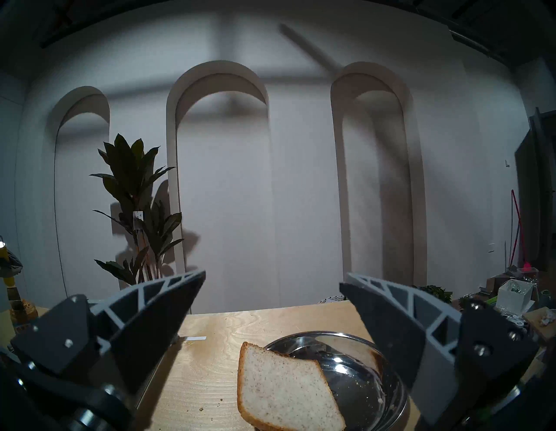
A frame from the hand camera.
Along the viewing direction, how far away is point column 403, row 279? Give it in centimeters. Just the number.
189

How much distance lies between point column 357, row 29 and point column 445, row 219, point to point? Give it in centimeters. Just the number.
188

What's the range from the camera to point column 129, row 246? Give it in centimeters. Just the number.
151

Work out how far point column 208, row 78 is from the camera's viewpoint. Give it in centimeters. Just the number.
171

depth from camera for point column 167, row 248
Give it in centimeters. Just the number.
148

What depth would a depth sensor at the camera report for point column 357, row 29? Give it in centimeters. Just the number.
162

